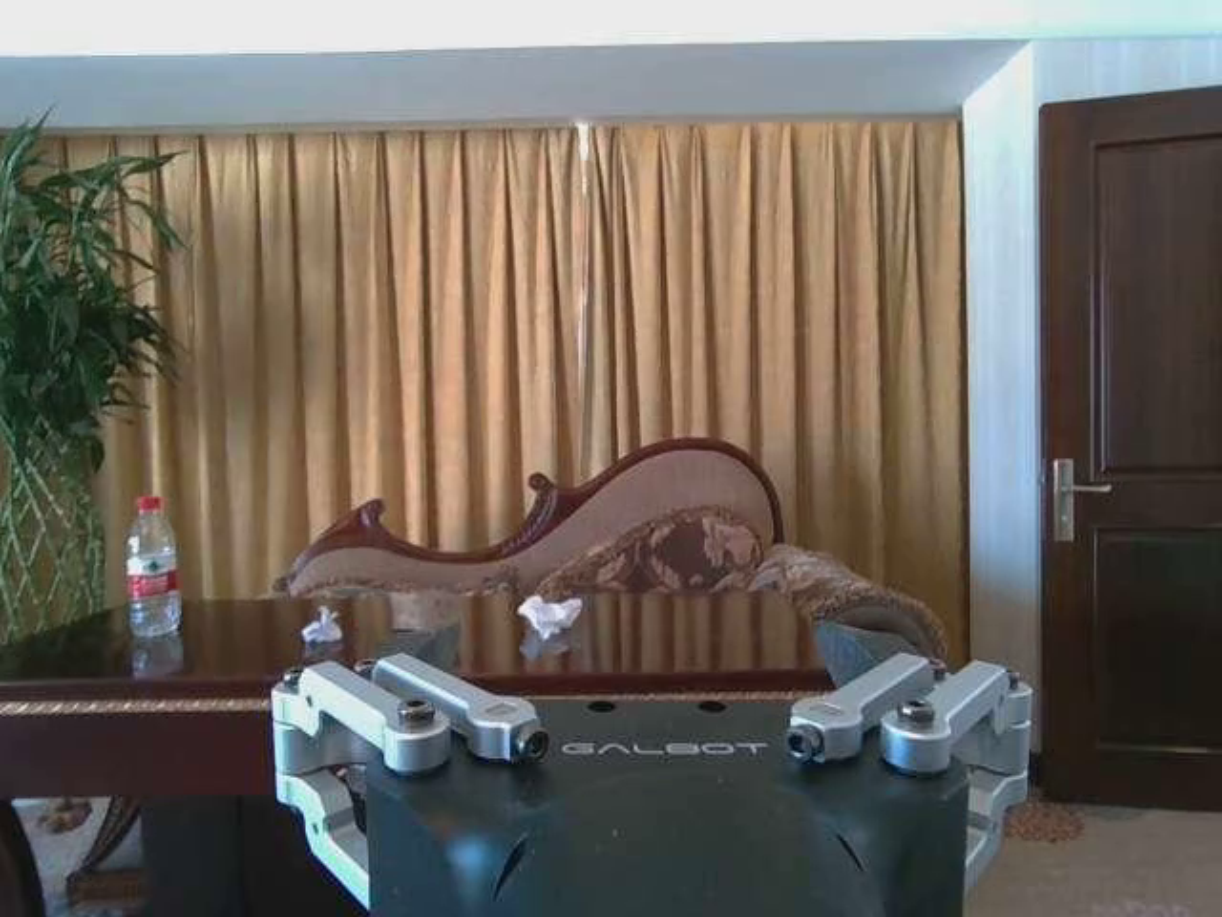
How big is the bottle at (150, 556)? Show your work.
Real size ≈ 21.0 cm
Edge pixels: (145, 495), (157, 634)
Size in the image = √((157 - 145)² + (634 - 495)²) = 140 px
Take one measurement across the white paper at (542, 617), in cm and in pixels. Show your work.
Real size ≈ 7.9 cm
Edge pixels: (521, 617), (573, 619)
Size in the image = √((573 - 521)² + (619 - 617)²) = 52 px
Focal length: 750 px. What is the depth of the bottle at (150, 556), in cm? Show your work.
Distance = focal length × real size / size in the image = 750 × 21.0 / 140 = 112.5 cm
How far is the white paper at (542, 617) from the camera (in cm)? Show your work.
Distance = focal length × real size / size in the image = 750 × 7.9 / 52 = 113.9 cm
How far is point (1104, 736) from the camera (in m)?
2.149
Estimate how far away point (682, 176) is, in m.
3.095
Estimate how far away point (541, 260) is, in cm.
302.5
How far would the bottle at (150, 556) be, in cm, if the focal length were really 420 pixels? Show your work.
Distance = focal length × real size / size in the image = 420 × 21.0 / 140 = 63.0 cm
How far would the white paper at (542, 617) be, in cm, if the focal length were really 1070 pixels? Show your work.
Distance = focal length × real size / size in the image = 1070 × 7.9 / 52 = 162.6 cm
